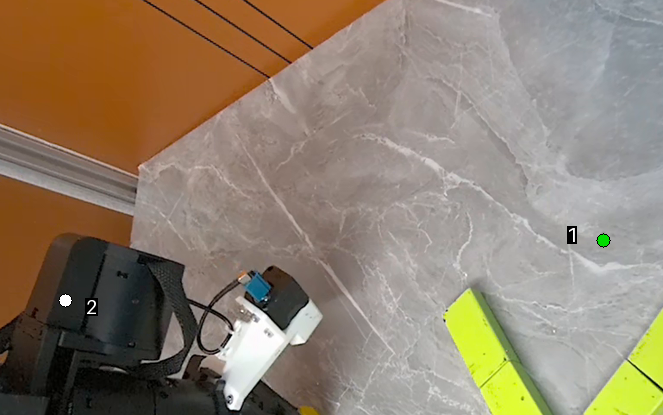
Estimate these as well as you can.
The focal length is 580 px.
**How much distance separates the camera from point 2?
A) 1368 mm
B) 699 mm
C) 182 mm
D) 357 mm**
D

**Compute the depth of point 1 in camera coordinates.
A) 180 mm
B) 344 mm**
B

